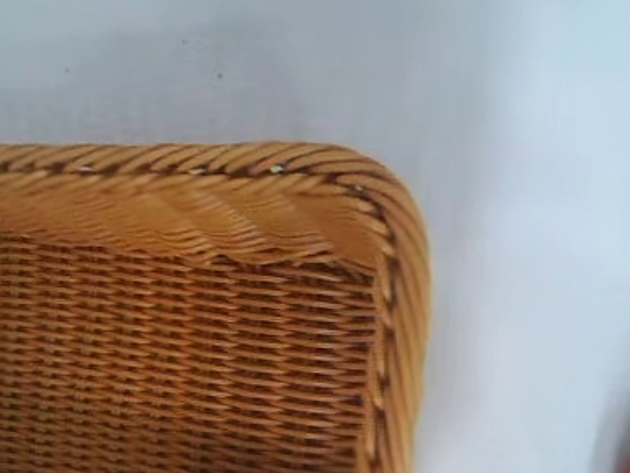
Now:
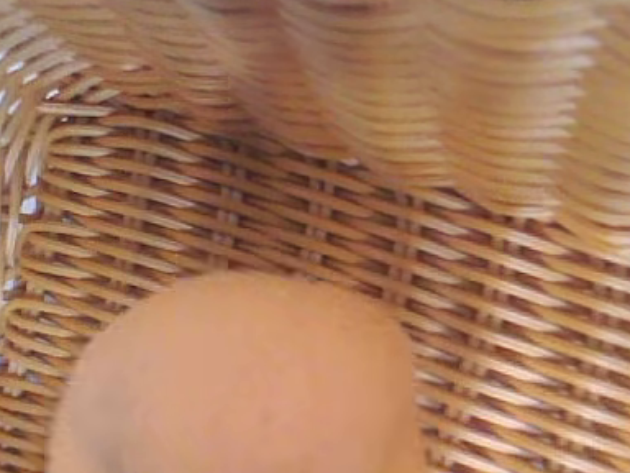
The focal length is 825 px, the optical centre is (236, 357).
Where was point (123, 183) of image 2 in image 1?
[7, 275]
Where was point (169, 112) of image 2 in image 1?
[21, 237]
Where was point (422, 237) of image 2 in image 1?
[136, 274]
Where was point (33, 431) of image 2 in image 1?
out of view
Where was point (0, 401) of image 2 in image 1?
out of view
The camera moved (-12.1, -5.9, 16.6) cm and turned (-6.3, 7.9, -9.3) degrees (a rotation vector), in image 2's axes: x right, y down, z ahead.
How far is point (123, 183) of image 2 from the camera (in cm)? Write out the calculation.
In image 1: (7, 275)
Lens distortion: small
Without the rotation = (7, 275) rotated by (6.3, -7.9, 9.3) degrees = (-101, 127)
Disparity in x = -101 − 123 = -224 px
Pixels from centre = -101 − 236 = -337 px
Depth = (focal length × move right − pixels from centre × move ahead) / disparity = (825 × (-12.1) − (-337) × 16.6) / (-224) = (-9982.5 − (-5594.2)) / (-224) = -4388.3 / (-224) = 19.6 cm
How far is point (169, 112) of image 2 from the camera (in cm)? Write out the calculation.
In image 1: (21, 237)
Lens distortion: small
Without the rotation = (21, 237) rotated by (6.3, -7.9, 9.3) degrees = (-81, 89)
Disparity in x = -81 − 169 = -250 px
Pixels from centre = -81 − 236 = -317 px
Depth = (focal length × move right − pixels from centre × move ahead) / disparity = (825 × (-12.1) − (-317) × 16.6) / (-250) = (-9982.5 − (-5262.2)) / (-250) = -4720.3 / (-250) = 18.9 cm
